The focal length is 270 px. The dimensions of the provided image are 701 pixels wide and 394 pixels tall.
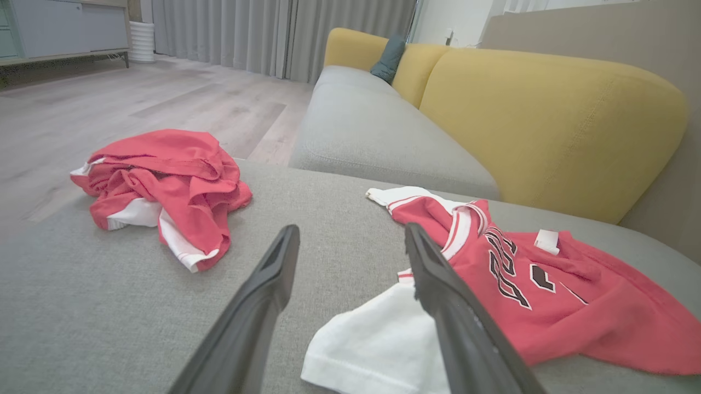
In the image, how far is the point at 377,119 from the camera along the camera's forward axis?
2.907 feet

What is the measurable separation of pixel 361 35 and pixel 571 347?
114.06 inches

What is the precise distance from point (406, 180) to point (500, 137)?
0.391 m

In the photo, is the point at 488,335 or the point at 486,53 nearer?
the point at 488,335

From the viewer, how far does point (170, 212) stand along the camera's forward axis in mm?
249

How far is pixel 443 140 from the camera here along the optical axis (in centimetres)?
88.5

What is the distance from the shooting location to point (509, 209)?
475 mm

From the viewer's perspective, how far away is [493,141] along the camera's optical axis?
2.771 feet

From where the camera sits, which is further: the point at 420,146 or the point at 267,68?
the point at 267,68

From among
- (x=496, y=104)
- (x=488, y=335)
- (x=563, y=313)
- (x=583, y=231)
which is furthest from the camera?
(x=496, y=104)

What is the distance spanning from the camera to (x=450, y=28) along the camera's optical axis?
2.069 m

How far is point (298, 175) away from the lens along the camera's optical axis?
43.9cm

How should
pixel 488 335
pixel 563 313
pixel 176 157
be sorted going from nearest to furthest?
pixel 488 335, pixel 563 313, pixel 176 157

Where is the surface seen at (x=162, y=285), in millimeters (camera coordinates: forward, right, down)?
(214, -153, 62)

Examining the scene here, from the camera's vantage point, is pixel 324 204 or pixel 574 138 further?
pixel 574 138

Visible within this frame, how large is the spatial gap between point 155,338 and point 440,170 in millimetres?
645

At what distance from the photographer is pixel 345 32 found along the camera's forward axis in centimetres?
251.3

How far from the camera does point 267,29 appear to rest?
3.138 meters

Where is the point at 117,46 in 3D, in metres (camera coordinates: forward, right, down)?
(2.143, -1.965, -1.377)

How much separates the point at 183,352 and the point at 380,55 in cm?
283.4

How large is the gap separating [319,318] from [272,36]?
378.6cm

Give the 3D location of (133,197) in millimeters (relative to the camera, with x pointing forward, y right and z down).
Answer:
(251, -207, -12)

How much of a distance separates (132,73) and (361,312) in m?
2.989
